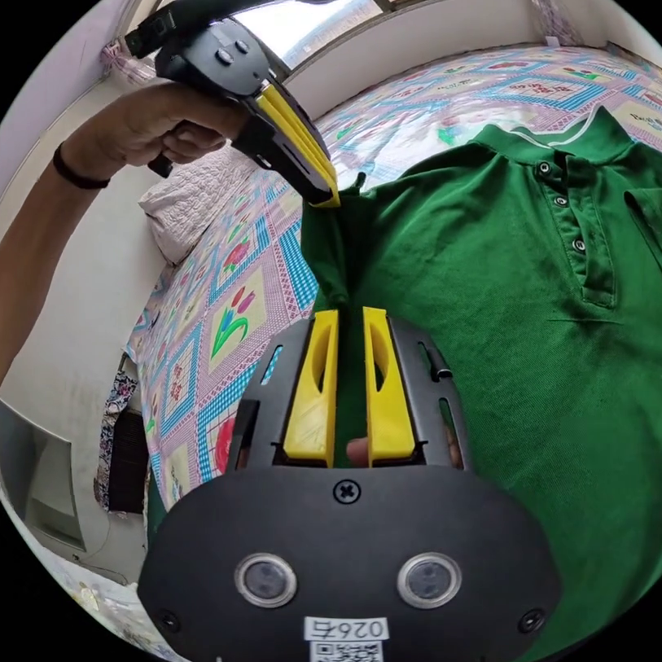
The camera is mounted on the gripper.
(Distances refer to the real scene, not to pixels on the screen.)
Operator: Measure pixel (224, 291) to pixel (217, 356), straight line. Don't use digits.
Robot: Twenty-five centimetres
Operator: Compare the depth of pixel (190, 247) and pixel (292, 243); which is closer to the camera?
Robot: Pixel (292, 243)
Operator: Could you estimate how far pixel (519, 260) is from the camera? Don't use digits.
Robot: Sixteen centimetres
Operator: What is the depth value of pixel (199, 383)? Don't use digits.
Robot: Forty-nine centimetres
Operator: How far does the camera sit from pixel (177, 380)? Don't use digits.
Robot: Sixty-one centimetres
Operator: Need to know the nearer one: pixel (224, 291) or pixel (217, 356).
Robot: Pixel (217, 356)
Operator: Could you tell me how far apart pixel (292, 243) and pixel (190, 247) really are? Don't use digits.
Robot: One hundred eighty-three centimetres
